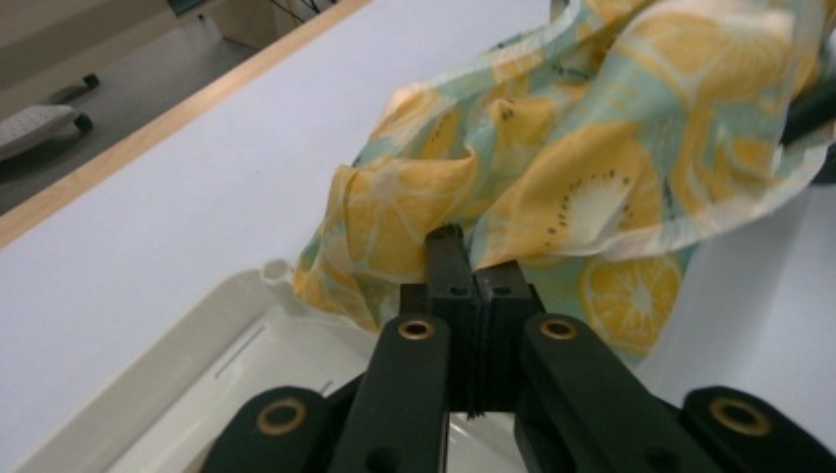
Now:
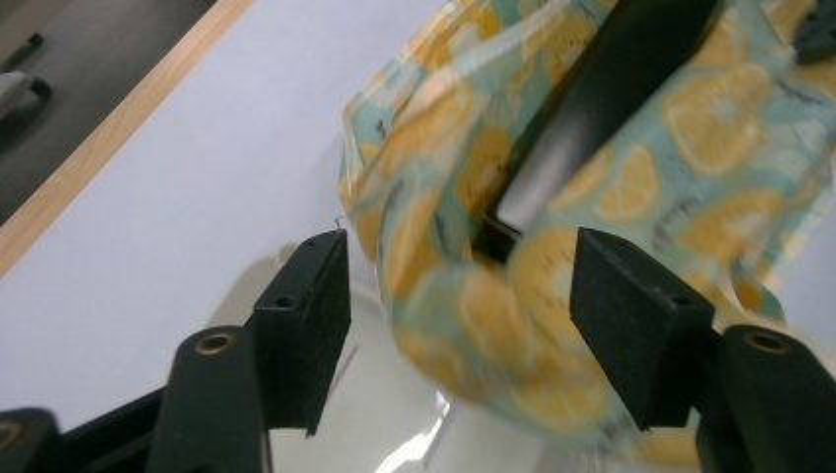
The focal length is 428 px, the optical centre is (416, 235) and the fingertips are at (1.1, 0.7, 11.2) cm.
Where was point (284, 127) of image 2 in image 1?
[299, 154]
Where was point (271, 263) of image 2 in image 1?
[254, 275]
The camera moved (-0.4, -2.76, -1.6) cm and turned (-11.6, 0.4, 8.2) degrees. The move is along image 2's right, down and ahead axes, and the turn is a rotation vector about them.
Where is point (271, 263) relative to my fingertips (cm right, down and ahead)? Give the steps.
Same point in image 1: (254, 275)
Lens distortion: small
Without the rotation = (254, 275) rotated by (11.6, -0.4, -8.2) degrees = (252, 211)
Parallax in y = 211 − 263 = -52 px
Pixels from centre = 211 − 235 = -24 px
Depth = (focal length × move down − pixels from centre × move ahead) / parallax = (428 × (-2.76) − (-24) × (-1.6)) / (-52) = (-1181.28 − 38.4) / (-52) = -1219.68 / (-52) = 23.5 cm
Right of the camera = (x − centre x) × depth / focal length = (271 − 416) × 23.5 / 428 = -8.0 cm
Down from the camera = (y − centre y) × depth / focal length = (263 − 235) × 23.5 / 428 = 1.5 cm
Offset = (right, down, depth) − fingertips = (-8.0, 1.5, 23.5) − (1.1, 0.7, 11.2) = (-9.1, 0.8, 12.3) cm
Between the fingers? no
